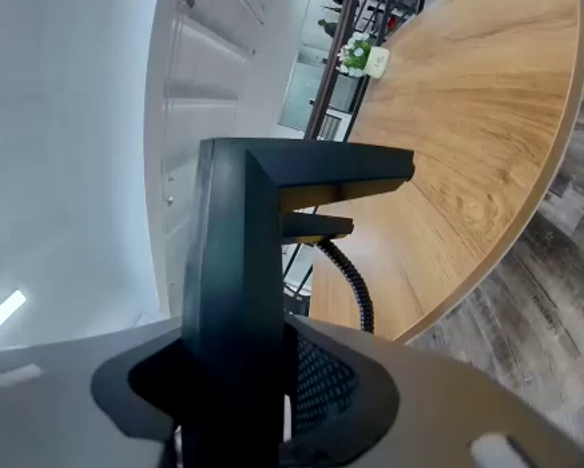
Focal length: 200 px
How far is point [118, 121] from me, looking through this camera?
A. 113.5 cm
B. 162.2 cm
A. 113.5 cm
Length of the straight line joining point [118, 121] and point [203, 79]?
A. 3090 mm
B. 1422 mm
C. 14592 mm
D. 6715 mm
A. 3090 mm
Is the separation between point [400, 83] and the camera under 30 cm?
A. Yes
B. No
B. No
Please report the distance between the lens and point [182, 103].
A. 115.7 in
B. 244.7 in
A. 115.7 in
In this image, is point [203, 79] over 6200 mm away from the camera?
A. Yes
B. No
B. No
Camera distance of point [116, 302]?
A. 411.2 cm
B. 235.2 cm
B. 235.2 cm
